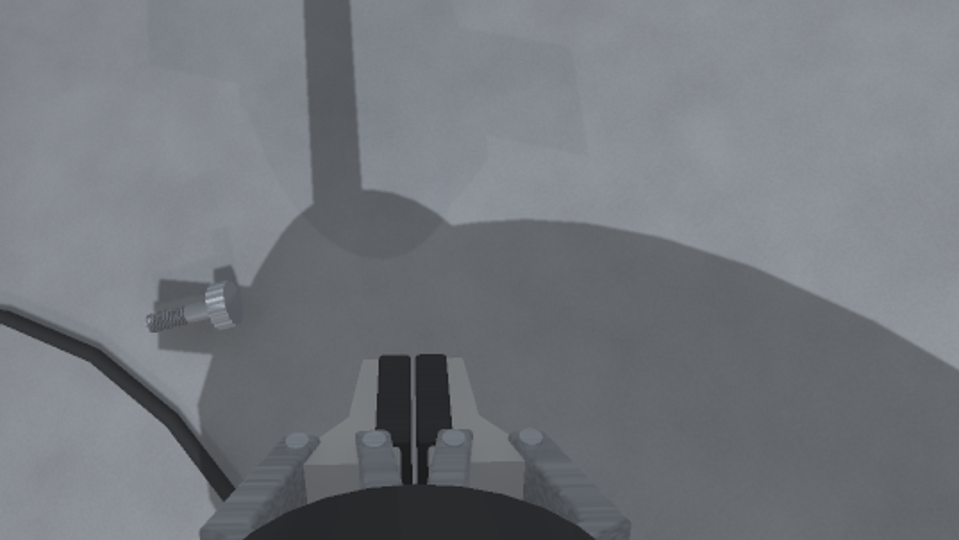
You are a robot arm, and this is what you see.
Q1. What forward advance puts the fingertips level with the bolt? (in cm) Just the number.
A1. 4.8

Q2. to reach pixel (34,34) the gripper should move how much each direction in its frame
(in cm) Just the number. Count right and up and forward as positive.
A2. -14.3, 5.3, 14.8

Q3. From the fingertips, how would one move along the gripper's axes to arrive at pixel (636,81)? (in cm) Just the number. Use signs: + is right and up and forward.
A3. 7.1, 5.1, 8.6

